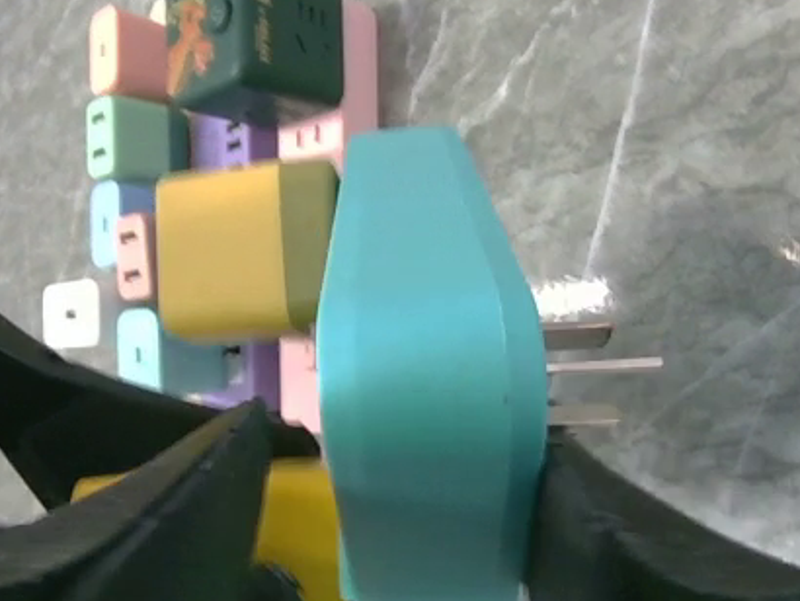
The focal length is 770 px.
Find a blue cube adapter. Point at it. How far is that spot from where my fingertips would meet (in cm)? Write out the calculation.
Where the fingertips would meet: at (385, 421), depth ≈ 14.9 cm
Blue cube adapter: at (430, 350), depth ≈ 10.6 cm
Forward = object depth − fingertip depth = 10.6 − 14.9 = -4.3 cm
Right of the fingertips ≈ 0.8 cm
Down from the fingertips ≈ -1.5 cm
Straight-line distance = √(forward² + right² + down²) = √((-4.3)² + 0.8² + (-1.5)²) = 4.6 cm
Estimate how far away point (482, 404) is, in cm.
10.6
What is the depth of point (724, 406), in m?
0.259
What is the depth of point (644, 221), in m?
0.279
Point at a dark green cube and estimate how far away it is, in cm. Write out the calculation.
Pixel: (256, 57)
Edges: (168, 36), (342, 36)
Size in the image = 342 − 168 = 174 px
True size ≈ 7.3 cm
Depth = focal length × true size ÷ size in the image = 770 × 7.3 ÷ 174 = 32.3 cm
